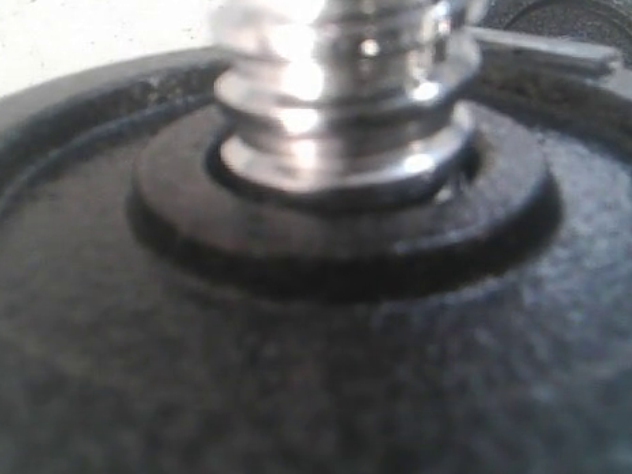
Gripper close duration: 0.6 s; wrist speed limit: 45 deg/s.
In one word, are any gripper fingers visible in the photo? No
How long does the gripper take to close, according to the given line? The gripper takes 0.6 s to close.
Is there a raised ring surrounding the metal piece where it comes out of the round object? Yes, there is.
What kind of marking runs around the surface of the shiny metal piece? It has rounded, screw-like ridges running around it.
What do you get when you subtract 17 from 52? Subtracting 17 from 52 gives 35.
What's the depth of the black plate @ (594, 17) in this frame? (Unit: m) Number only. 0.233
